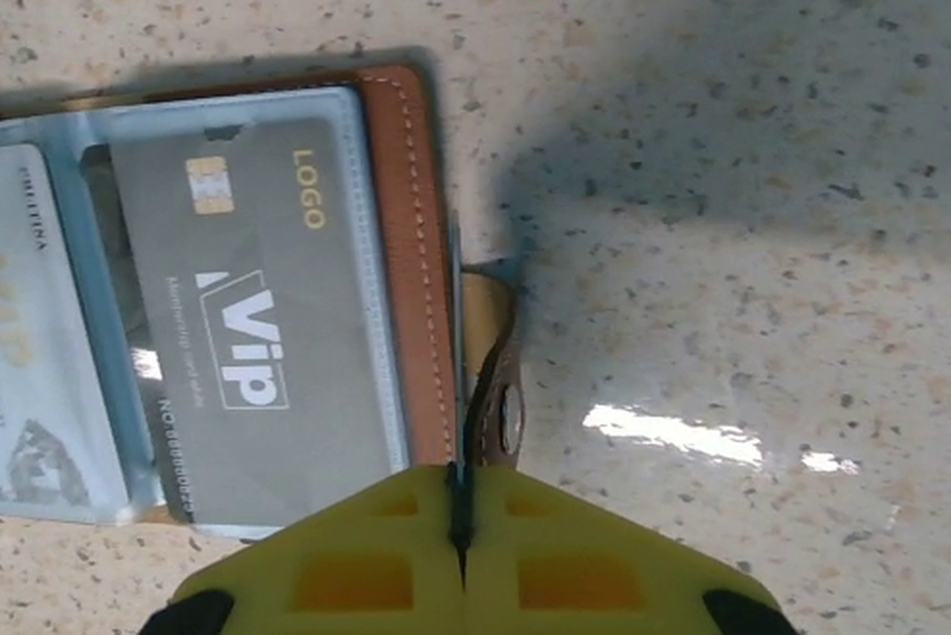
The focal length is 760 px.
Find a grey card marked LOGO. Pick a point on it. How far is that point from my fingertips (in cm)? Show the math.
Where the fingertips would meet: pixel (465, 508), depth ≈ 9.3 cm
Grey card marked LOGO: pixel (240, 305), depth ≈ 15.1 cm
Ahead = object depth − fingertip depth = 15.1 − 9.3 = 5.8 cm
Right of the fingertips ≈ -4.4 cm
Down from the fingertips ≈ -1.9 cm
Distance = √(ahead² + right² + down²) = √(5.8² + (-4.4)² + (-1.9)²) = 7.5 cm
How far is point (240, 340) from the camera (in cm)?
15.3
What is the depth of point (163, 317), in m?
0.16
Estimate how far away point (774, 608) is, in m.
0.06
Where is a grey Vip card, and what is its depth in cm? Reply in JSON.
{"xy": [244, 219], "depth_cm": 14.6}
